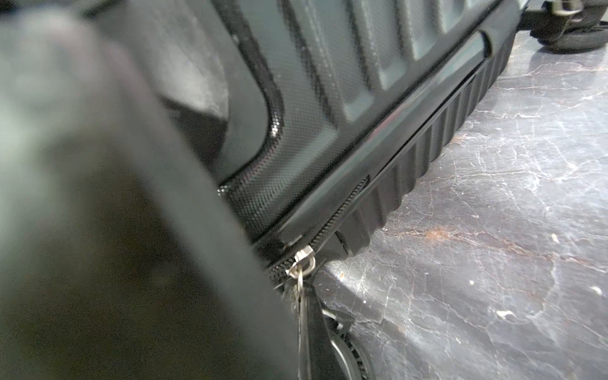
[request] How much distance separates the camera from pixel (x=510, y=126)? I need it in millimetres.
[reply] 198
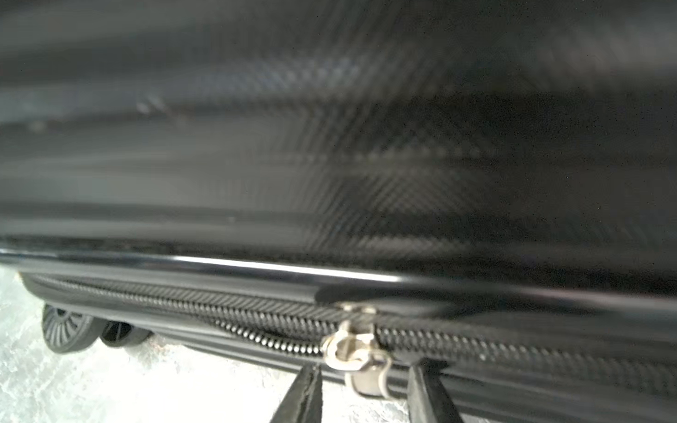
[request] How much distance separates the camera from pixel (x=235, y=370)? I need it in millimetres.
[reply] 197
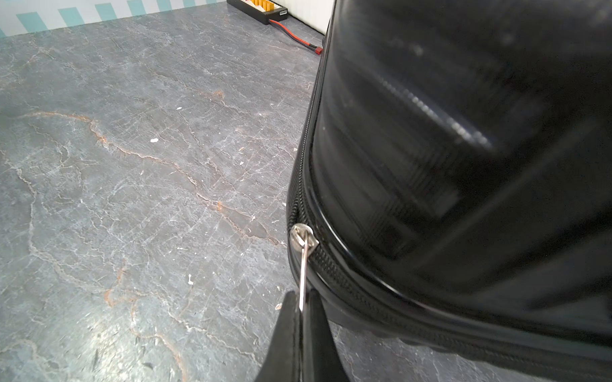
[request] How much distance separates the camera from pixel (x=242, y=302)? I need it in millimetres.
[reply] 184
